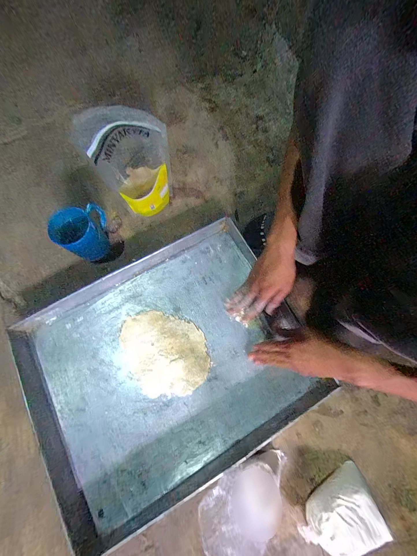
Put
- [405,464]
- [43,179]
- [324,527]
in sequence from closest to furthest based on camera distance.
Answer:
1. [324,527]
2. [405,464]
3. [43,179]

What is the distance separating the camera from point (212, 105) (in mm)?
656

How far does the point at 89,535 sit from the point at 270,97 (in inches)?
40.94

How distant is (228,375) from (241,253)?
0.271 metres

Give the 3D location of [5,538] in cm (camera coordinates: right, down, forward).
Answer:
(-34.2, 43.8, 36.8)

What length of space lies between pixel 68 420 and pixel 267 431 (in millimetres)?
382

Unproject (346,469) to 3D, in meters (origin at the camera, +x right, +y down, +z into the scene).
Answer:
(0.250, 0.347, 0.396)

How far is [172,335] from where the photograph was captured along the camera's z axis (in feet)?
1.533

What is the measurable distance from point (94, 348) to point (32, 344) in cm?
12.4

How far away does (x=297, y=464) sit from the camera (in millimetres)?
411

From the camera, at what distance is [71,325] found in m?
0.470

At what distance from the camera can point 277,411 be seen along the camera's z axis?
43.1cm

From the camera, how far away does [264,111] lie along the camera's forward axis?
24.50 inches

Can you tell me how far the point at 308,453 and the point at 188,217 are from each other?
0.563m

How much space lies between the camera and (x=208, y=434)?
0.420m

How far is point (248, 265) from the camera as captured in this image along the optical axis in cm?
51.1

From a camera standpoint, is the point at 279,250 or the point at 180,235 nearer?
the point at 279,250

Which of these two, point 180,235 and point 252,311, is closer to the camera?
point 252,311

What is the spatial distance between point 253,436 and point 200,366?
160 millimetres

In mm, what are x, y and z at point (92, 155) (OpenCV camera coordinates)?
(-192, -204, 363)

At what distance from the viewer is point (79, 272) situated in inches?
19.74

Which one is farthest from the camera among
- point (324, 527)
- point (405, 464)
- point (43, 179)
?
point (43, 179)

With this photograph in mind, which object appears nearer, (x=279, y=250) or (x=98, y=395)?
(x=279, y=250)
